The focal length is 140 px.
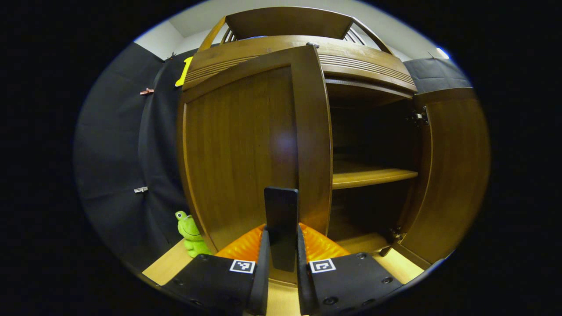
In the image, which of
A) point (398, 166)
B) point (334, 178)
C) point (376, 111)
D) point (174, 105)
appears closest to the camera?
point (334, 178)

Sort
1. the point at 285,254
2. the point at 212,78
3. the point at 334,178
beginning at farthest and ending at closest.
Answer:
the point at 334,178 > the point at 212,78 > the point at 285,254

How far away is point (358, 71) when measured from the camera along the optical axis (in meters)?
0.20

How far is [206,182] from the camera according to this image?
0.22 m

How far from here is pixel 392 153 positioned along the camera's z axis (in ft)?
1.08

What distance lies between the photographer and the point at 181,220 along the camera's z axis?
1.232 feet

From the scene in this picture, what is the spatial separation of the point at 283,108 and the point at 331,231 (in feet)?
1.70

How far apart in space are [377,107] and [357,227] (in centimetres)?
51.2

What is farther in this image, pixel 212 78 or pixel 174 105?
pixel 174 105

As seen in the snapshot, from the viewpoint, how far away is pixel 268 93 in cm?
14.7

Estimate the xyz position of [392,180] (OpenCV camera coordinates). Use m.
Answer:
(0.237, 0.049, 0.227)

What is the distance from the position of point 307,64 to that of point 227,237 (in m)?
0.33

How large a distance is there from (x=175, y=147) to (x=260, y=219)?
76.5 centimetres

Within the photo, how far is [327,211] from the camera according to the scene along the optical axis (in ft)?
0.46

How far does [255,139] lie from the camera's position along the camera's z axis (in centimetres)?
16.2

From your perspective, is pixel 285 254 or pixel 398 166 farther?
pixel 398 166

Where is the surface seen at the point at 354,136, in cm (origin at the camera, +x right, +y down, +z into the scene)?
(31.0, -10.9, 52.1)

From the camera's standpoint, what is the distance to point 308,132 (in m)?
0.14

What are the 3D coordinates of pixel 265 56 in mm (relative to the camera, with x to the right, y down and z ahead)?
(-20, -154, 137)

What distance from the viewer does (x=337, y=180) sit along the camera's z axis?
250 millimetres

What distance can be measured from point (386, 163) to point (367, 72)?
0.32 meters

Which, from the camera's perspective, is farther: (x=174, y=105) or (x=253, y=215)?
(x=174, y=105)

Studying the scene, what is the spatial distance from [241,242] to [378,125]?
1.712 ft
